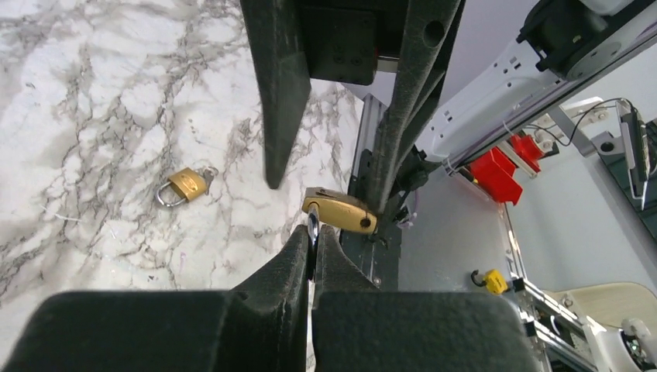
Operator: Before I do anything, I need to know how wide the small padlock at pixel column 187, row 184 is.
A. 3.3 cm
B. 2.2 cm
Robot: A.
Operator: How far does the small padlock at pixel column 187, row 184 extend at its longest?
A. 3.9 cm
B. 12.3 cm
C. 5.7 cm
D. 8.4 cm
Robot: C.
